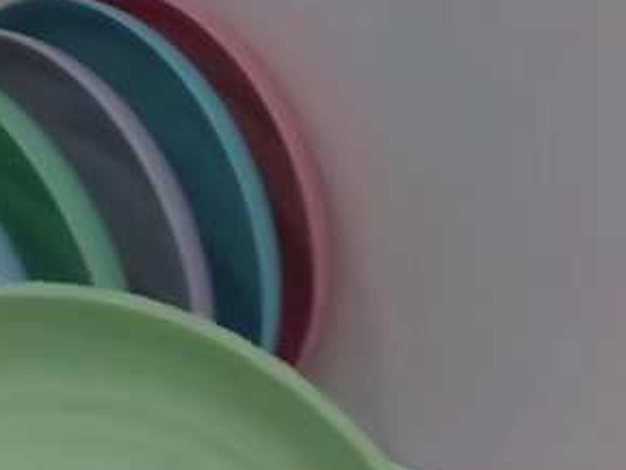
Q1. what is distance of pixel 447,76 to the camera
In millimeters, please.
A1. Roughly 438 mm.

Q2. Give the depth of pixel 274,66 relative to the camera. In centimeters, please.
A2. The camera is 48 cm from pixel 274,66.

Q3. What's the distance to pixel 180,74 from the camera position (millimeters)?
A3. Around 453 mm.

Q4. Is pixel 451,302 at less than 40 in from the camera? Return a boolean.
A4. True

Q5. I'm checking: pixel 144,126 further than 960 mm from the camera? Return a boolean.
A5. False

